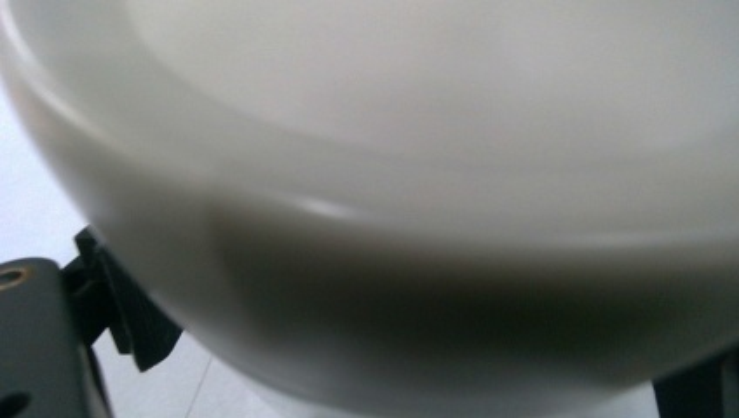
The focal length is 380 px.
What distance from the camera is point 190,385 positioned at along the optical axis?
0.164 m

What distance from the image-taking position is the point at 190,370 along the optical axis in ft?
0.551

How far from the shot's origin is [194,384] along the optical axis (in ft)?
0.541

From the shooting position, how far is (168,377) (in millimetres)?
166

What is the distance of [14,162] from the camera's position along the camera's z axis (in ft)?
0.736

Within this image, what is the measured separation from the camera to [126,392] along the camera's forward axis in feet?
0.528

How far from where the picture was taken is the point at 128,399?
160 mm
